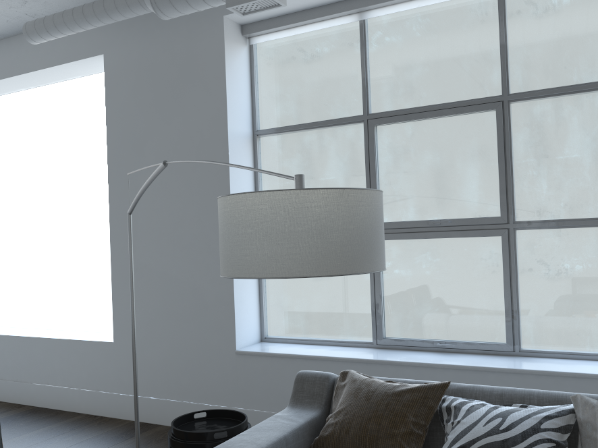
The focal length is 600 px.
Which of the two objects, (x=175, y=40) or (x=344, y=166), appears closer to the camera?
(x=175, y=40)

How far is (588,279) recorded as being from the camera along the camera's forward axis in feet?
61.9

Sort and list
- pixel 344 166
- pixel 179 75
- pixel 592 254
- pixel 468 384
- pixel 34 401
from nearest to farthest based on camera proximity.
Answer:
pixel 468 384 → pixel 179 75 → pixel 34 401 → pixel 344 166 → pixel 592 254

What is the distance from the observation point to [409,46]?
61.3 feet

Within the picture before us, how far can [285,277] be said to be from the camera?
1.35 meters

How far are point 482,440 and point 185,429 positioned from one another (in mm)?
1319

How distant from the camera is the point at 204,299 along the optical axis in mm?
4284

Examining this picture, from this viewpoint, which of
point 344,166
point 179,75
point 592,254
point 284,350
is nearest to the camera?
point 284,350

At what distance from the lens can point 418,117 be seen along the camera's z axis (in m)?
3.86

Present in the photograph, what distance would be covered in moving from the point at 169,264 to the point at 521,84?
16590 millimetres

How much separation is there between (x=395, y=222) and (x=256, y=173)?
1147 millimetres

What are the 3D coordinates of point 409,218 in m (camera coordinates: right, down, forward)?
(3.20, -0.15, 17.36)

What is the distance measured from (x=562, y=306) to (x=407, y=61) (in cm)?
901

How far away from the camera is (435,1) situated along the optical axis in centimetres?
379

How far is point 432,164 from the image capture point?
18.1m

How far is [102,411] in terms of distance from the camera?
475cm

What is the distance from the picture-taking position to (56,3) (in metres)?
4.61

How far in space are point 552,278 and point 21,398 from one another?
16.2 metres

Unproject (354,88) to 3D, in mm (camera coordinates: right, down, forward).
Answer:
(1636, -4047, 17833)

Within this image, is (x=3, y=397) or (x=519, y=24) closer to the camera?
(x=3, y=397)

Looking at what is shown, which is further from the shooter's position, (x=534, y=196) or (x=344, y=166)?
(x=534, y=196)

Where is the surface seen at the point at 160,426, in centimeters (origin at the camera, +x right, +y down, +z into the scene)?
(-102, 150, 443)

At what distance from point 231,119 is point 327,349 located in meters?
1.73
